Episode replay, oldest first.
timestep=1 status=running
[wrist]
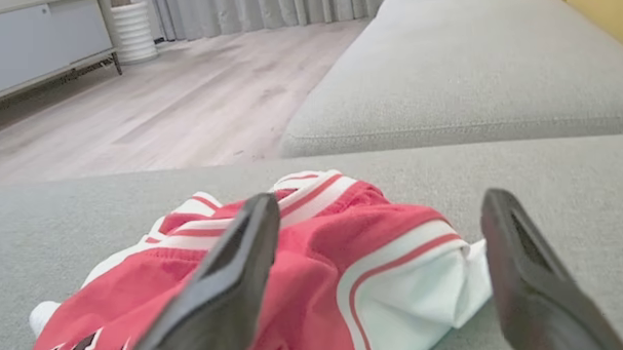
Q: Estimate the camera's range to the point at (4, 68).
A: Around 7.7 ft.
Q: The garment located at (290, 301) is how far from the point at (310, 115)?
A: Around 1.8 ft.
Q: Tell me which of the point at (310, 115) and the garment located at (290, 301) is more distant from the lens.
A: The point at (310, 115).
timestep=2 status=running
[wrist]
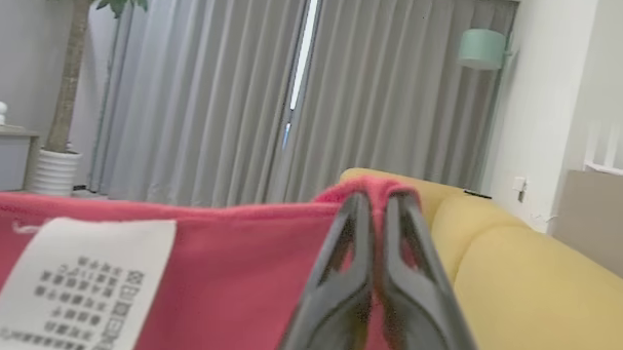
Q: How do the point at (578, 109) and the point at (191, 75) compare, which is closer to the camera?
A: The point at (578, 109).
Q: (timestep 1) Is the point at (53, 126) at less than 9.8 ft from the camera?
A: Yes.
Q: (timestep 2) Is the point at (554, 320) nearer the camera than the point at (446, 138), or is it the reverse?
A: The point at (554, 320).
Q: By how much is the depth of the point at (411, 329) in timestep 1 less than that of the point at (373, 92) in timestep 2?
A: 11.0 ft.
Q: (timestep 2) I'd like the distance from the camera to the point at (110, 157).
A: Around 13.1 ft.
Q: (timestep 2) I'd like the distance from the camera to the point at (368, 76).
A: Around 11.8 ft.
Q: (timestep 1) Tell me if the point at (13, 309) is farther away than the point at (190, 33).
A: No.
